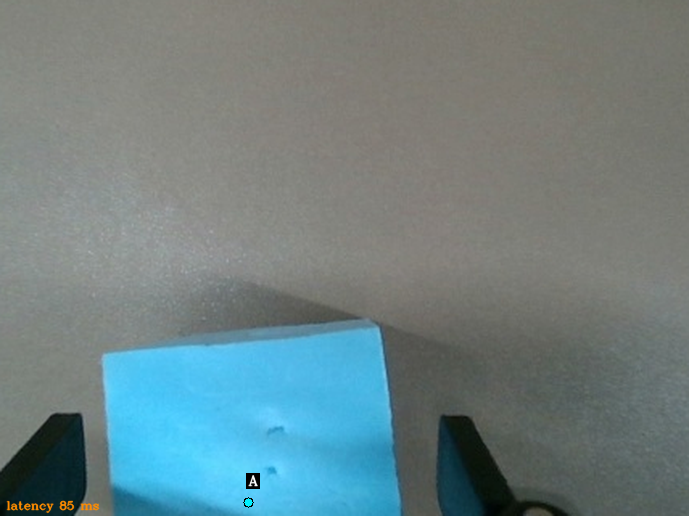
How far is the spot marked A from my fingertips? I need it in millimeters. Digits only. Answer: 33
